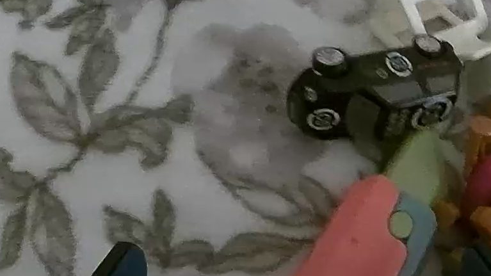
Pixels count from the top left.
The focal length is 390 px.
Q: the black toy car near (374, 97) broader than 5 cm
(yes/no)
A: No.
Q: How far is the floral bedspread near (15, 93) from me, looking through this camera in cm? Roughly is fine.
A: 14
